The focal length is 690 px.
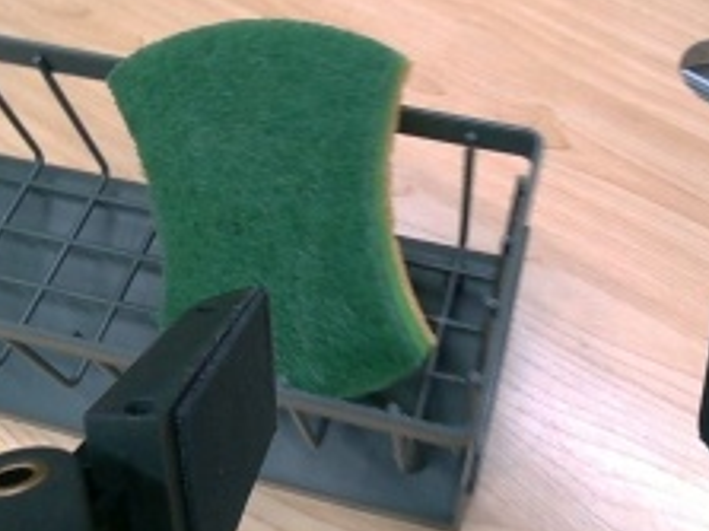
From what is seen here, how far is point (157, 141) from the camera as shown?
0.189m

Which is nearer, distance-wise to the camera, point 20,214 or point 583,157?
point 20,214

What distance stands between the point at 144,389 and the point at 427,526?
0.182 meters

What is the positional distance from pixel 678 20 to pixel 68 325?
0.325 m

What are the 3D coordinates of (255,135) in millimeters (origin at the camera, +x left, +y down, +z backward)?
(24, -32, -181)

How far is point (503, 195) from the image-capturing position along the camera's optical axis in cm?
30.4

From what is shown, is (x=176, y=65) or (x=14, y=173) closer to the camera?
(x=176, y=65)

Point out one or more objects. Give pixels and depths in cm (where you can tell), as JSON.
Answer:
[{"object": "green sponge", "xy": [271, 217], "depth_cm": 18.2}, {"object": "wire basket", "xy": [427, 481]}]

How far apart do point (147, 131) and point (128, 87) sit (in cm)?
1.2

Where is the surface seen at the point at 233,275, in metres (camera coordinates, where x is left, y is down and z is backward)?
(0.031, 0.003, -0.188)

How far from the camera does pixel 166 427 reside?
0.070m

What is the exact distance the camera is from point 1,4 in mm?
399

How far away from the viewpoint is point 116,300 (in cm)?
25.5

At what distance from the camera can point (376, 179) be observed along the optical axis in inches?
6.93

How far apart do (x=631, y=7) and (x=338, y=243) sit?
0.270m

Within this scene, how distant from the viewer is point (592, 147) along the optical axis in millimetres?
314

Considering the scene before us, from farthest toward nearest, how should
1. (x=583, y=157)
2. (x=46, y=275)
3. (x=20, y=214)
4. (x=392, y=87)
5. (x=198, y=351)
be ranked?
1. (x=583, y=157)
2. (x=20, y=214)
3. (x=46, y=275)
4. (x=392, y=87)
5. (x=198, y=351)

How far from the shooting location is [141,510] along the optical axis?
71 millimetres
